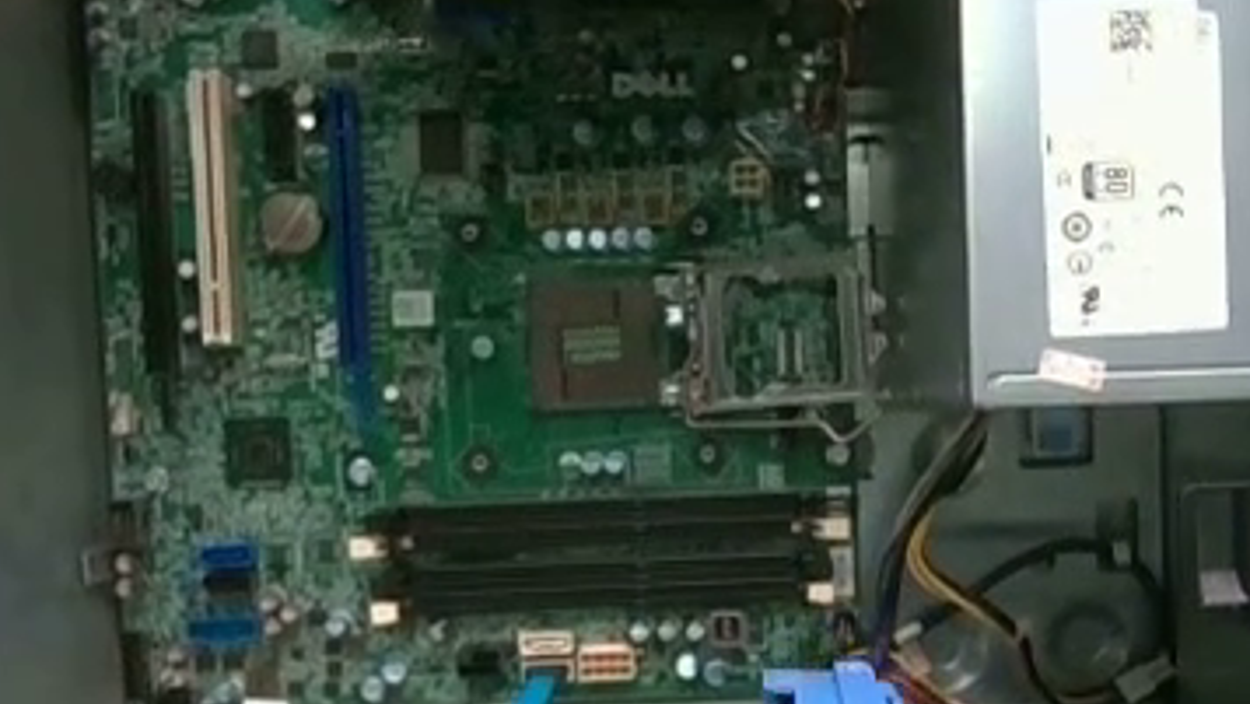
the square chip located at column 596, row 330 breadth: 42mm
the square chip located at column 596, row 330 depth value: 452mm
